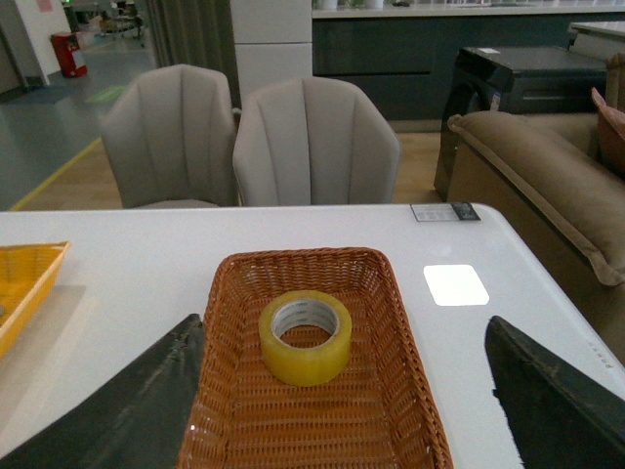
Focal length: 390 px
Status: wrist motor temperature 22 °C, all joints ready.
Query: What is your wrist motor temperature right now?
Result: 22 °C
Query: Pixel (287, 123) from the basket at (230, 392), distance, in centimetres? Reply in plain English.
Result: Measured in 3D, the distance from pixel (287, 123) to the basket at (230, 392) is 81.5 centimeters.
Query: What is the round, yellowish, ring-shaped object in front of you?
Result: It is a roll of packing tape.
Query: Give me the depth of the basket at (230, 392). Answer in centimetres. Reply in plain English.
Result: The depth of the basket at (230, 392) is 43.5 centimeters.
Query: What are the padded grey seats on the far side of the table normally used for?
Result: They are normally used for sitting on.
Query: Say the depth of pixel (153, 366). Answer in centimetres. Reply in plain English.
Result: The photo places pixel (153, 366) at a depth of 7.6 centimeters.
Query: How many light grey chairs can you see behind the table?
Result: There are two light grey chairs behind the table.
